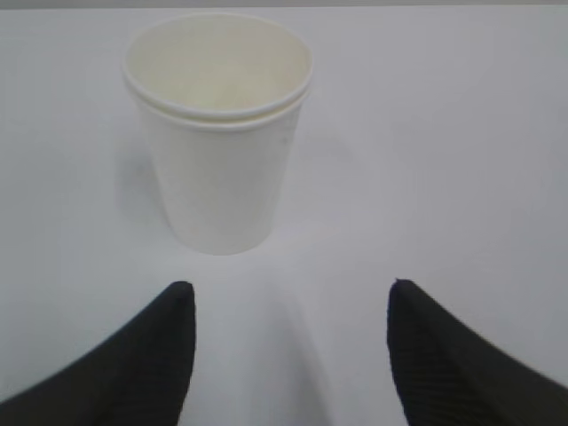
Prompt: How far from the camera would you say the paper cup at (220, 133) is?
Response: 135 mm

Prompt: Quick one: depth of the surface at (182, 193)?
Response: 167 mm

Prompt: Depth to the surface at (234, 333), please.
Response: 179 mm

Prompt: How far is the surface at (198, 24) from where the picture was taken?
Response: 168 mm

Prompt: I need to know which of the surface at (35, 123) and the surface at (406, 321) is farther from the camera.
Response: the surface at (35, 123)

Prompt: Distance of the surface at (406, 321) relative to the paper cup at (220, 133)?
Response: 76 mm

